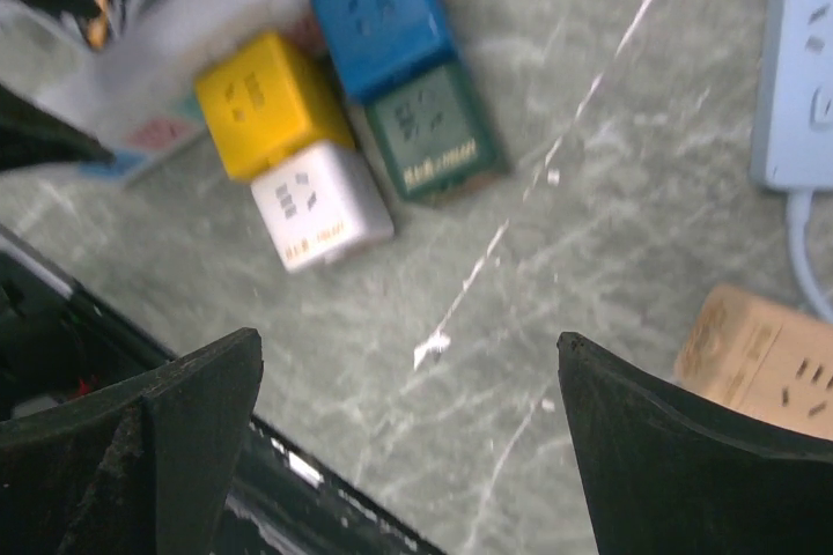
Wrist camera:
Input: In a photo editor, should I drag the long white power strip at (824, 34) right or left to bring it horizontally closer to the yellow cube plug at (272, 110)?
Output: Left.
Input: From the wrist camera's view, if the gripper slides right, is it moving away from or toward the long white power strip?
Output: Toward.
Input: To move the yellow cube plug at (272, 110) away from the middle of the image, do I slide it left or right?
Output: Left.
